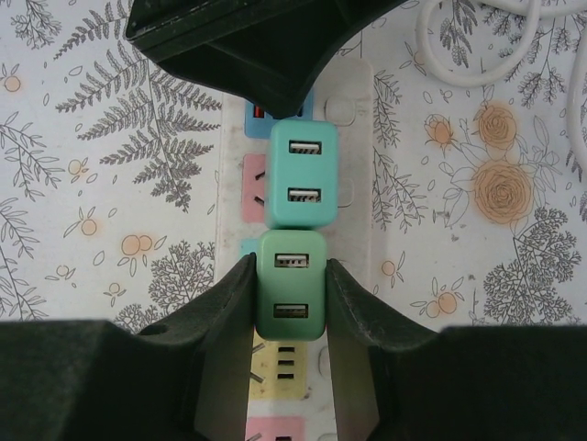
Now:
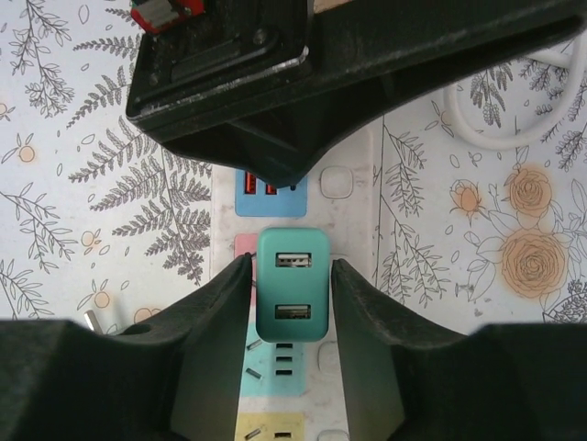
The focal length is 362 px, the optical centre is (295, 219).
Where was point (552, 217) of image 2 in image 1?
[518, 149]
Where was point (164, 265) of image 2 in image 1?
[152, 193]
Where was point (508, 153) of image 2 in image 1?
[476, 91]
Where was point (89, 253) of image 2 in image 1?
[76, 181]
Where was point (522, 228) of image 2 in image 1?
[491, 159]
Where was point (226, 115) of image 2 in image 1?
moved
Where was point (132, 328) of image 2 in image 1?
on the gripper
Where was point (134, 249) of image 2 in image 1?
[122, 177]
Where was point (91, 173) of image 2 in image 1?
[78, 103]
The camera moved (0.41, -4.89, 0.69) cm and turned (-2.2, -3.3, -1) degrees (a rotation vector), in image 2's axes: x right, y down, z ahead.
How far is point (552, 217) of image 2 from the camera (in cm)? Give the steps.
Match in image 1: (518, 149)
Lens distortion: small
With the camera's turn undone = (518, 149) rotated by (2.2, 3.3, 1) degrees = (551, 136)
Shift in y = 136 − 217 = -81 px
Pixels from centre = 136 − 219 = -83 px
Depth = (focal length × move down − pixels from centre × move ahead) / shift = (362 × (-4.89) − (-83) × 0.69) / (-81) = (-1770.18 − (-57.27)) / (-81) = -1712.91 / (-81) = 21.1 cm
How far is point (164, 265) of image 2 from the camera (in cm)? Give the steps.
Match in image 1: (152, 193)
Lens distortion: small
With the camera's turn undone = (152, 193) rotated by (2.2, 3.3, 1) degrees = (176, 177)
Shift in y = 177 − 265 = -88 px
Pixels from centre = 177 − 219 = -42 px
Depth = (focal length × move down − pixels from centre × move ahead) / shift = (362 × (-4.89) − (-42) × 0.69) / (-88) = (-1770.18 − (-28.98)) / (-88) = -1741.2 / (-88) = 19.8 cm
